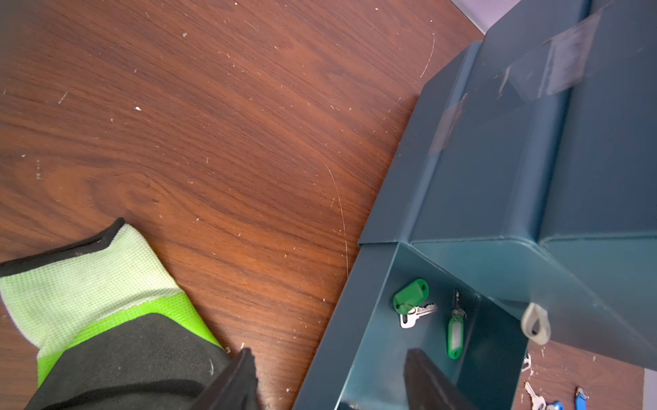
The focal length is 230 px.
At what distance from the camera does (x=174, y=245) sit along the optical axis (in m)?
0.18

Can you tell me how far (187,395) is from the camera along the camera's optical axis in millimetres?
160

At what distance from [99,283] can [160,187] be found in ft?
0.23

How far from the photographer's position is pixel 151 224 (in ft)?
0.57

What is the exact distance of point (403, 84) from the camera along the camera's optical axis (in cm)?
28.1

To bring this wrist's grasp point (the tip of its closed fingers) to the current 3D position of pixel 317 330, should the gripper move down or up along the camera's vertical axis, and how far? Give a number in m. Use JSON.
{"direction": "down", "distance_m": 0.044}

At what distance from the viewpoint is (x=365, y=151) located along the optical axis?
252mm

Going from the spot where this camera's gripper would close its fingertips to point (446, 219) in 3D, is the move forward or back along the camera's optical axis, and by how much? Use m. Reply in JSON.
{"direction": "forward", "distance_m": 0.051}

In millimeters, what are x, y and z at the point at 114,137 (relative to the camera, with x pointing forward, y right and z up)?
(168, -157, 58)

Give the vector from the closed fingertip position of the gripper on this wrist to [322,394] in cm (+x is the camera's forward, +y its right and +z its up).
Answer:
(7.5, -0.5, -6.8)

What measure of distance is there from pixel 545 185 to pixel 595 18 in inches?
3.65

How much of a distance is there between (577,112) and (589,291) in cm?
8.4

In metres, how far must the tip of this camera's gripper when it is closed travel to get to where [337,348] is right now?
0.10

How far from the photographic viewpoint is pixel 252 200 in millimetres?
202

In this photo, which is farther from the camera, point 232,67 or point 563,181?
point 232,67

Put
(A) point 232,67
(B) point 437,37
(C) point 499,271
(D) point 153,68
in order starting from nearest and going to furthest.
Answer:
(C) point 499,271 → (D) point 153,68 → (A) point 232,67 → (B) point 437,37

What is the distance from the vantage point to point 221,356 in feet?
0.56

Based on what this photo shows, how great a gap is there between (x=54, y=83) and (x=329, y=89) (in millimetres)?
210

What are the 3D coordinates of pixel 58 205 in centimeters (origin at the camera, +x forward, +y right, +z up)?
(15.4, -18.1, 1.1)

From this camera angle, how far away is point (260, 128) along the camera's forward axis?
21.0 cm

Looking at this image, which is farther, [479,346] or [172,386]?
[479,346]

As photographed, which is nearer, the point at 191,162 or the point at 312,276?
the point at 191,162

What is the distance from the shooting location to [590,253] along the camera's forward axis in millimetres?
92

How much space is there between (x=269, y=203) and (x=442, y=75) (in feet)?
0.73

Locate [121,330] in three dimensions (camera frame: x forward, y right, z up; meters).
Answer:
(0.151, -0.137, -0.066)

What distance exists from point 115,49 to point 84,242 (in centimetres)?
13.6

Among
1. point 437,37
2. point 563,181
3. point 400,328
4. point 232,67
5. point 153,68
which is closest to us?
point 563,181
